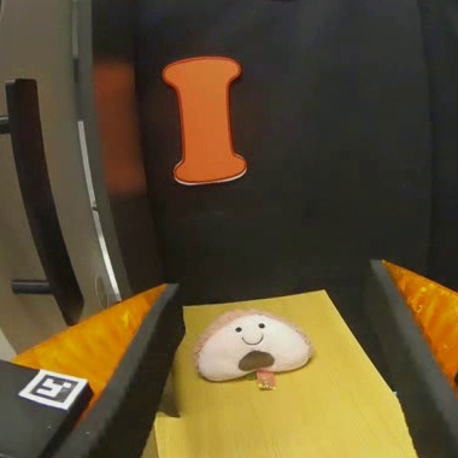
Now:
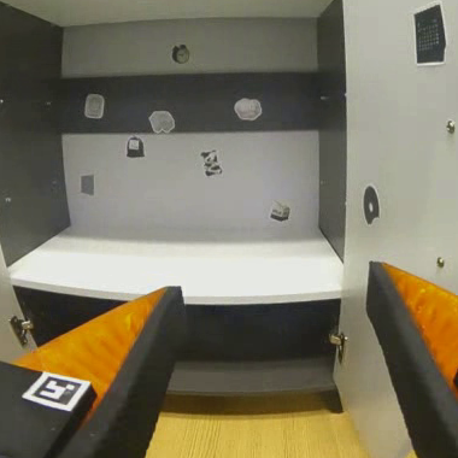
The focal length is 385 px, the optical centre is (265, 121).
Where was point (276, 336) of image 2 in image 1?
hidden
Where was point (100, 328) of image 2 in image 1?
on the gripper
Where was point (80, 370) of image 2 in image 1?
on the gripper
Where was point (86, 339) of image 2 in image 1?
on the gripper
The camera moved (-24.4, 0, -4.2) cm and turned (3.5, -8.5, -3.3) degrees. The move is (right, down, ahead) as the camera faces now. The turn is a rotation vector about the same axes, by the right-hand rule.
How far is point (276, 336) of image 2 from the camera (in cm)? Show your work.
Same point in image 1: hidden, so can't triangulate
Depth ≈ 59.3 cm
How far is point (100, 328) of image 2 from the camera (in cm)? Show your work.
Same point in image 1: it moves with the camera, so can't triangulate
Depth ≈ 10.2 cm
